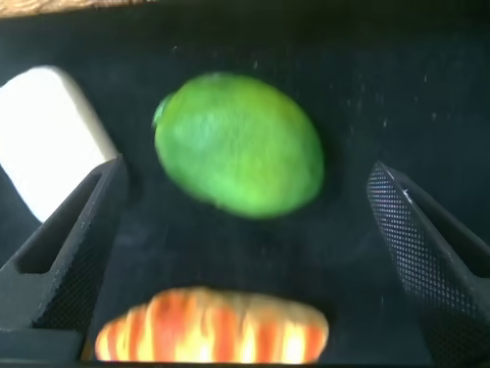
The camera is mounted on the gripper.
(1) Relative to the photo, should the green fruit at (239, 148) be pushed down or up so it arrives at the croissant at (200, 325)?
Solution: Down
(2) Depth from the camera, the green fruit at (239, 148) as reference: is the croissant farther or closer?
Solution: Farther
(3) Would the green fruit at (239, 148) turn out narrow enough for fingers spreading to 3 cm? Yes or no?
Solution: No
